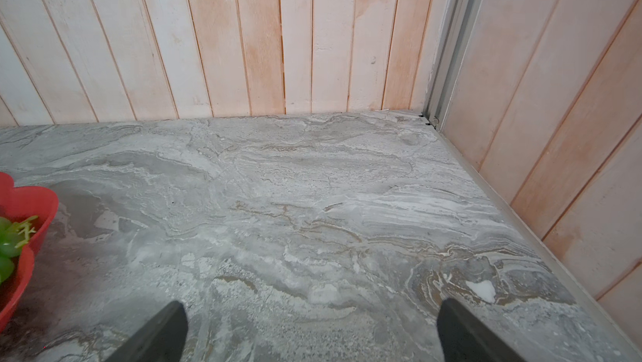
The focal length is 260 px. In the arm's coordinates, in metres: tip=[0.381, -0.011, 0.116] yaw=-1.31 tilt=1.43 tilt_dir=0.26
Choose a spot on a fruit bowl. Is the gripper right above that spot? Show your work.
Fruit bowl: at (5, 197)
Where the gripper would land: below the picture
Offset right in the picture: about -0.274 m
Offset up in the picture: about 0.130 m
Picture right, in the arm's axes = (cos(yaw), sin(yaw)) = (cos(-1.31), sin(-1.31)) = (0.258, -0.966)
Picture up, in the arm's axes = (-sin(yaw), cos(yaw)) = (0.966, 0.258)
Move = offset right * picture right + offset up * picture up = -0.274 * (0.258, -0.966) + 0.130 * (0.966, 0.258) = (0.055, 0.298) m
Target = tip + move = (0.381, -0.011) + (0.055, 0.298) = (0.436, 0.287) m
Distance to move = sqrt(0.055^2 + 0.298^2) = 0.303 m
Lined up (within 0.02 m)? 0.303 >= 0.02, so no
